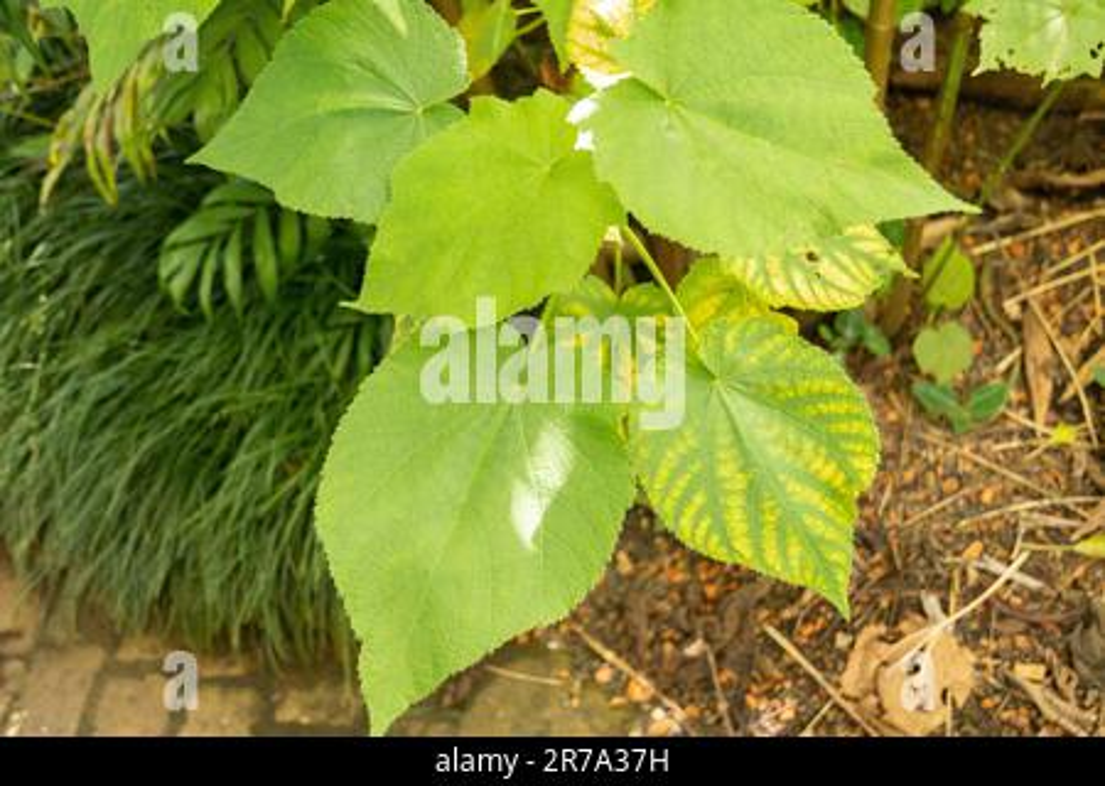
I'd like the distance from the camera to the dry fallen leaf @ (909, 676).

1.324 m

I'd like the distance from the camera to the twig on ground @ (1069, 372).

1.383 m

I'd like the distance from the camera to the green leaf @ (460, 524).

0.882 m

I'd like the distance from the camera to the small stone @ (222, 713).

1.497 m

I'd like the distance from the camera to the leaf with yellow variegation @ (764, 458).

0.908 m

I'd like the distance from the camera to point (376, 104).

0.936 m

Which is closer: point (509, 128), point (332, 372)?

point (509, 128)

